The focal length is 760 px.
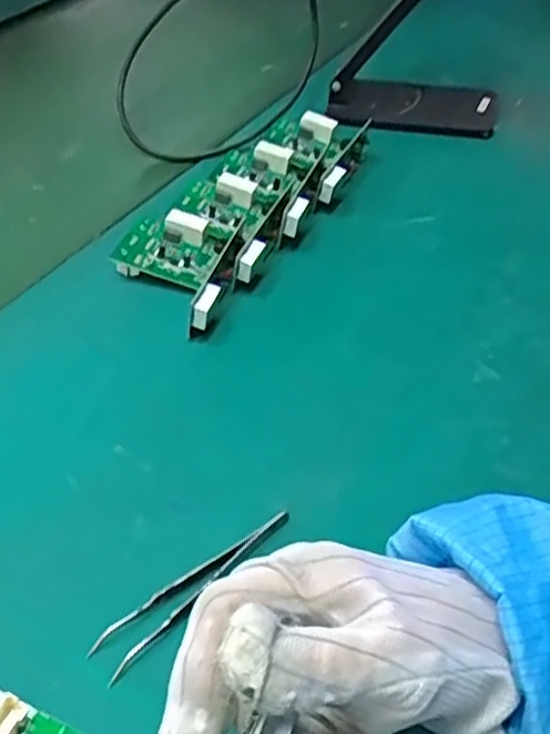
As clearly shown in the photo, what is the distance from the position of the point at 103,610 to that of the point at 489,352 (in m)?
0.28

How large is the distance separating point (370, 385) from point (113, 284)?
0.650 ft

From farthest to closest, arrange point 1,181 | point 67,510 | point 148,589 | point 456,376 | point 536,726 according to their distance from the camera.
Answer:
point 1,181
point 456,376
point 67,510
point 148,589
point 536,726

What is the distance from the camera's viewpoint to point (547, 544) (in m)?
0.30

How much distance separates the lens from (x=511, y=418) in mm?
450

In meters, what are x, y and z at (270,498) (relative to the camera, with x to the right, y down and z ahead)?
(-0.003, 0.072, 0.411)

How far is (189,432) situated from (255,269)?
151mm

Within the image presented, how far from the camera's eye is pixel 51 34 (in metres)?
0.98

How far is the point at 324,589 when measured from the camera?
245 mm

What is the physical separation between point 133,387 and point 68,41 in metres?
0.68

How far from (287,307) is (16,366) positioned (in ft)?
0.61

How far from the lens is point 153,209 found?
0.59 meters

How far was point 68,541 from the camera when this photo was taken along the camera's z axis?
1.299 ft

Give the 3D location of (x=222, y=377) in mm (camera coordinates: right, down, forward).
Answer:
(-33, 7, 476)

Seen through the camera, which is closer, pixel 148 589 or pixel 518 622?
pixel 518 622

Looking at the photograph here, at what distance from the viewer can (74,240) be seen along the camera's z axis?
61.2 centimetres

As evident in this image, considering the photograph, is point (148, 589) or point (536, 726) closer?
point (536, 726)

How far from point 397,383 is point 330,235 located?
6.18 inches

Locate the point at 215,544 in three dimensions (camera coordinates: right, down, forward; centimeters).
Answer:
(-3.1, 9.3, 39.3)

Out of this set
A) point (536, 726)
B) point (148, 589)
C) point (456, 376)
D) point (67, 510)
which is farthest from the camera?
point (456, 376)

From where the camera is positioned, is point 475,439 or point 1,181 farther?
point 1,181

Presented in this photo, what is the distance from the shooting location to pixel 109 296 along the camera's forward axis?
1.724ft

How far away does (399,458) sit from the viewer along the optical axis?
1.414 feet
